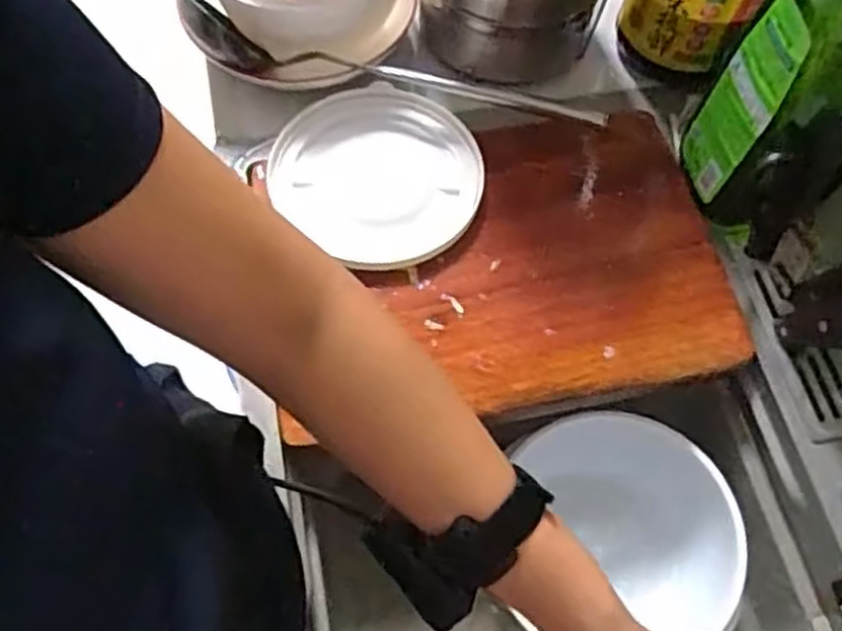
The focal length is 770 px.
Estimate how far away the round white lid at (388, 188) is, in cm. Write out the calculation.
Endpoints: (263, 176), (485, 176)
Real size ≈ 17.6 cm
Apparent size = 485 − 263 = 222 px
Depth = focal length × real size / apparent size = 770 × 17.6 / 222 = 61.0 cm
